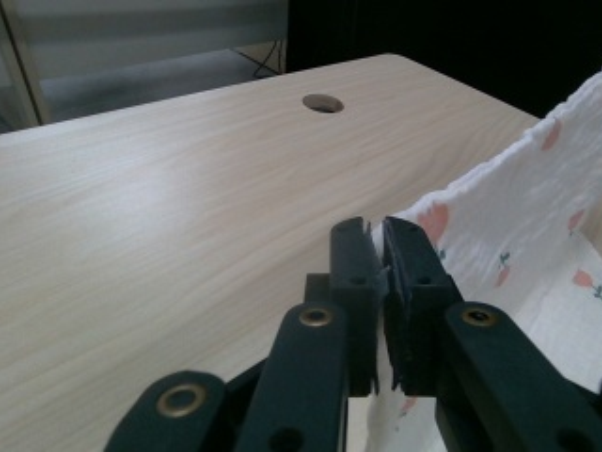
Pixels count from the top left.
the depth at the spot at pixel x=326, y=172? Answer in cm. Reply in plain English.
I'd estimate 37.3 centimetres.

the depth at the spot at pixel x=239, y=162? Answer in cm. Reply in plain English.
I'd estimate 36.9 centimetres.

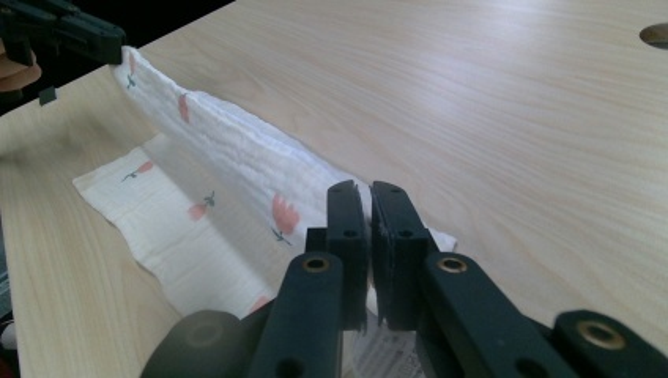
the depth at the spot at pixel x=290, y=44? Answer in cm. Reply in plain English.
I'd estimate 41.7 centimetres.

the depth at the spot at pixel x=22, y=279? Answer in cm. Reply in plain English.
I'd estimate 24.7 centimetres.

